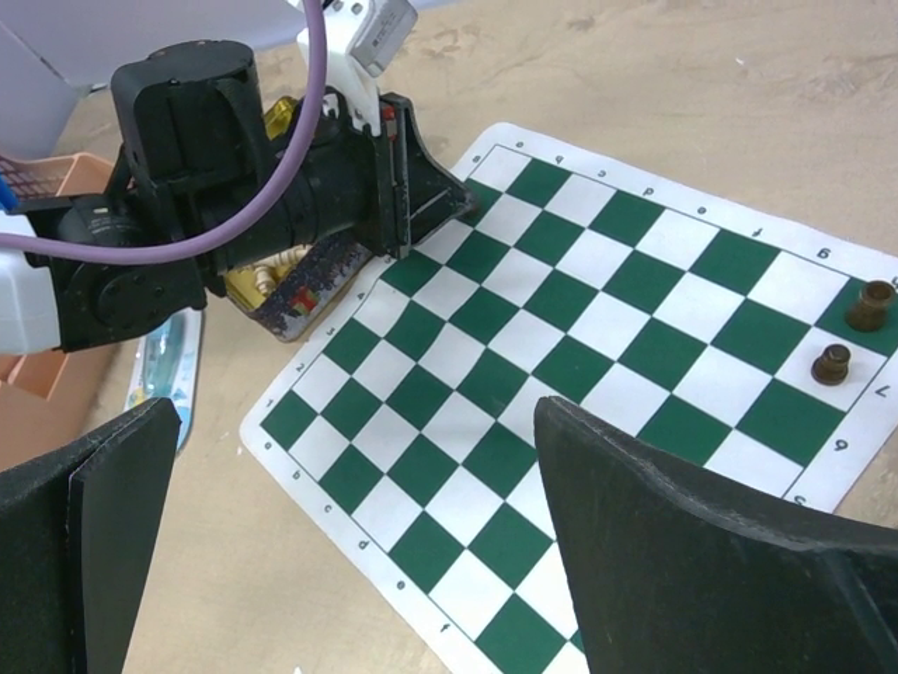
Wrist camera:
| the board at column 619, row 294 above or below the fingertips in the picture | above |
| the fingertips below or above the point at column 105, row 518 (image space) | above |
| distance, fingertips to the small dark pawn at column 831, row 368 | 29.6 cm |
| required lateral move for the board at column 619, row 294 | right |
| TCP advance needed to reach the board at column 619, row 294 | 19.2 cm |
